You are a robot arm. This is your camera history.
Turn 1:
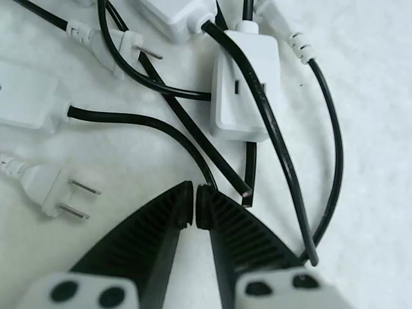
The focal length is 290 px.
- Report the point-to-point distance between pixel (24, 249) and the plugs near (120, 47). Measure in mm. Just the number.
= 107
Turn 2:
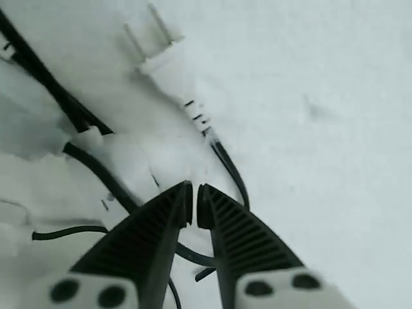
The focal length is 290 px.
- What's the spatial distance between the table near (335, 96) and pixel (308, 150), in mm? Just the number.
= 29
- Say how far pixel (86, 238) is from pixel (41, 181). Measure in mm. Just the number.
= 46
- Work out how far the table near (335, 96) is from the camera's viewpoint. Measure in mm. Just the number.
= 132
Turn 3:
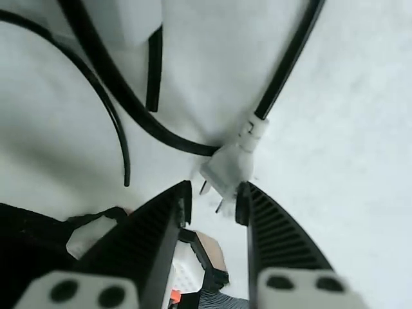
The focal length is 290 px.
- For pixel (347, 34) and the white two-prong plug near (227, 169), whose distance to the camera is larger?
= white two-prong plug near (227, 169)
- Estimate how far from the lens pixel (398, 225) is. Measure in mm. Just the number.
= 145
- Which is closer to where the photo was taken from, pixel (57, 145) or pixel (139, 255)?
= pixel (139, 255)
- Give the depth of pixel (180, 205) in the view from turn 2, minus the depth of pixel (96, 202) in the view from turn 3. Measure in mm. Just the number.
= -72
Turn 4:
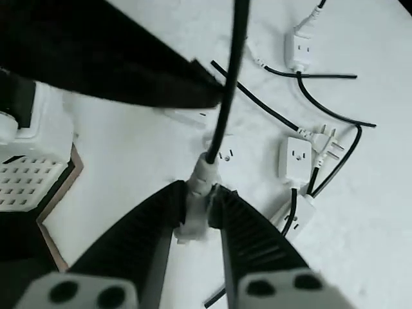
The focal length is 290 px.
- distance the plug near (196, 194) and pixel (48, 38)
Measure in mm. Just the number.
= 83
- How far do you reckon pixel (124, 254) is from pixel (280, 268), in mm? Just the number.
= 46
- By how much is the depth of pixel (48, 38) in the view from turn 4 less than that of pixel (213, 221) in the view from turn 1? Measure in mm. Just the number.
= 33
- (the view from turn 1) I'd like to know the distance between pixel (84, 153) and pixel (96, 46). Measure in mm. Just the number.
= 54
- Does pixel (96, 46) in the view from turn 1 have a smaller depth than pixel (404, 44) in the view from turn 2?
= No.
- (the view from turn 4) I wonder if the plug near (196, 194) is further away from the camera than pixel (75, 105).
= No.
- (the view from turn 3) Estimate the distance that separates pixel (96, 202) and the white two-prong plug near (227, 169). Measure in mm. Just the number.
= 106
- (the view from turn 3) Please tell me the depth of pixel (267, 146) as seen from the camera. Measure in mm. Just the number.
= 127
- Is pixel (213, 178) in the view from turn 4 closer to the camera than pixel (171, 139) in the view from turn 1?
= Yes.
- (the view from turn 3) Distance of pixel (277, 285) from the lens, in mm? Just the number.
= 74
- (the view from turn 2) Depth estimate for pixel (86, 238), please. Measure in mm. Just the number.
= 185
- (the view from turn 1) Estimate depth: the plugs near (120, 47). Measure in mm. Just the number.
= 143
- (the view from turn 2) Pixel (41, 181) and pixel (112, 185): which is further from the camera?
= pixel (41, 181)
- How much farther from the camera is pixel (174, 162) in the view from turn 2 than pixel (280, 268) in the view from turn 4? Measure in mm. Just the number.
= 70
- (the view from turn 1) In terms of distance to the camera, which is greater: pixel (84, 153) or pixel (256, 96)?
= pixel (84, 153)
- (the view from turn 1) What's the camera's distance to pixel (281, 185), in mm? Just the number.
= 144
